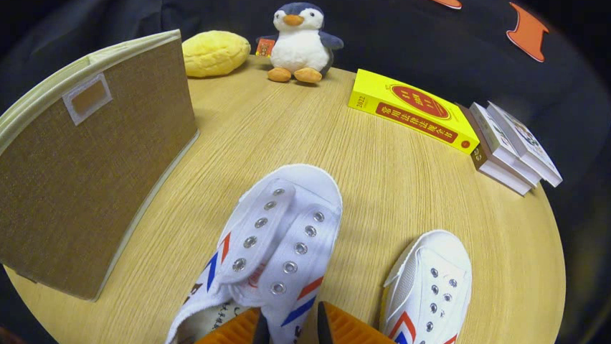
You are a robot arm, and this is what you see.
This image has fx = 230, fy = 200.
Input: Quick one: how much further out is the spot at pixel (398, 166) than the spot at pixel (137, 200)?
Output: About 11.2 cm.
Input: Who's closer to the camera, the spot at pixel (143, 260) or the spot at pixel (424, 319)?
Output: The spot at pixel (424, 319).
Input: Which object lies further away from the lens, the spot at pixel (247, 95) or the spot at pixel (94, 166)?
Output: The spot at pixel (247, 95).
Input: Find the distance between the spot at pixel (137, 200) and the spot at pixel (424, 319).
Output: About 27.4 cm.
Input: Estimate how far from the lens the spot at pixel (276, 160) is.
Output: About 27.8 cm.
